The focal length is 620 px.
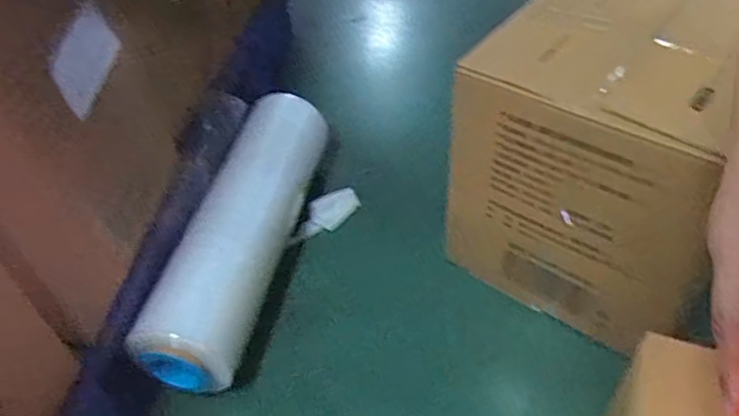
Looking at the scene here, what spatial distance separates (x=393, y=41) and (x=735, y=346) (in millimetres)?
1471

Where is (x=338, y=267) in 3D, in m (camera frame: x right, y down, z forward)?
(-0.048, 0.093, 0.982)

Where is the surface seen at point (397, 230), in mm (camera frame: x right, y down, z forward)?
(48, 39, 1058)

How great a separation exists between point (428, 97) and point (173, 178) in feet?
3.786

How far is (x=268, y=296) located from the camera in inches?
35.32

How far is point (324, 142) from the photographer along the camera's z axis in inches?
42.30

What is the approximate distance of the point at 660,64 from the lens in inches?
27.36

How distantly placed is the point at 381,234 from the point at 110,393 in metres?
0.486

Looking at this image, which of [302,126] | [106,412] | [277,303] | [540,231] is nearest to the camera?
[106,412]

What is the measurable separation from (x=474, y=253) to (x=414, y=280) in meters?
0.138

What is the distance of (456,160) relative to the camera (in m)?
0.804

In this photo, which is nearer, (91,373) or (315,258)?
(91,373)

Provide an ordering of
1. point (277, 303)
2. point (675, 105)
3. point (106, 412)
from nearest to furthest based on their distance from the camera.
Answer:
point (675, 105), point (106, 412), point (277, 303)

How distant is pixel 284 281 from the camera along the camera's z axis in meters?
0.927

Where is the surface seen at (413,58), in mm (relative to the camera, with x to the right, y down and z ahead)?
(124, -426, 1771)

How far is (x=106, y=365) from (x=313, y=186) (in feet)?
1.424

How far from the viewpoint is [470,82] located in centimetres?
72.4

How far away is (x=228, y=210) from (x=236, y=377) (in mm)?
237

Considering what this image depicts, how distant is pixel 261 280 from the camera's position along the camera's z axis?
0.890 m

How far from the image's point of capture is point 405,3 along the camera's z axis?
1.634 meters

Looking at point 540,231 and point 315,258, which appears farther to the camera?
point 315,258

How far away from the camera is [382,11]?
5.223 feet

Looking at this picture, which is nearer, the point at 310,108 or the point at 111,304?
the point at 111,304
